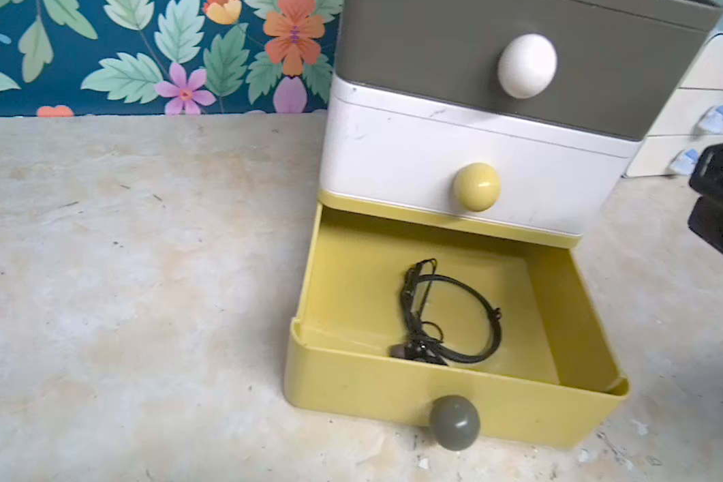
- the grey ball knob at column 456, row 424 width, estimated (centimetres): 2.7
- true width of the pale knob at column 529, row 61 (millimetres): 28
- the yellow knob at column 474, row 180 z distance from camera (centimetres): 28.2
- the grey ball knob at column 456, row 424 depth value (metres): 0.249
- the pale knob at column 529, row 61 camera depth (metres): 0.232
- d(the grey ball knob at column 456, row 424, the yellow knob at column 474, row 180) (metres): 0.137
